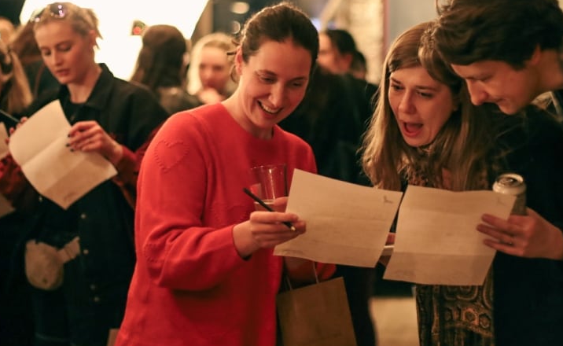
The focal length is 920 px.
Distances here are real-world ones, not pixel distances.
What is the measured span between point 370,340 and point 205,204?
2.17 metres

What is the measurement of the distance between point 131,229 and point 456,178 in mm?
1419

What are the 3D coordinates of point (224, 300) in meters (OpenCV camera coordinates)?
(-0.13, 0.28, 2.07)

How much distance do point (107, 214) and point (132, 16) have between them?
148 cm

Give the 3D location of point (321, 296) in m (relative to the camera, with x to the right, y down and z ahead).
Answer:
(0.09, 0.29, 2.14)

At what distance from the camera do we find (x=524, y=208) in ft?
6.39

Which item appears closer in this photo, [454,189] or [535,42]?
[535,42]

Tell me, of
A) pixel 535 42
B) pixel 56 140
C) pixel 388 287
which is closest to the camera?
pixel 535 42

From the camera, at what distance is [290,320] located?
210 cm

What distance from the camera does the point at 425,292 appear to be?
7.31 feet

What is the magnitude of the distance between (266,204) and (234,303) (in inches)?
9.9

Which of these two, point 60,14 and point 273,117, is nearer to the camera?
point 273,117

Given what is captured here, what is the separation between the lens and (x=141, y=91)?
3325 millimetres

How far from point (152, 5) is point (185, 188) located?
2.59 m

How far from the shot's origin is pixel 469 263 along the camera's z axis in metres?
2.01

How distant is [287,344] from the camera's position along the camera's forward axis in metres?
2.09

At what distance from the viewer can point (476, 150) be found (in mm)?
2132

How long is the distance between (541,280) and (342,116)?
247cm

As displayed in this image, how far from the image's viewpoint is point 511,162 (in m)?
2.10

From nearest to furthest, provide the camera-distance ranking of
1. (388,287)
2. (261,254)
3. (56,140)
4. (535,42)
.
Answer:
(535,42), (261,254), (56,140), (388,287)

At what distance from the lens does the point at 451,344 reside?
2169 mm

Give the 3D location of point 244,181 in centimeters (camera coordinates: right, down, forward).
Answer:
(-8, 2, 211)
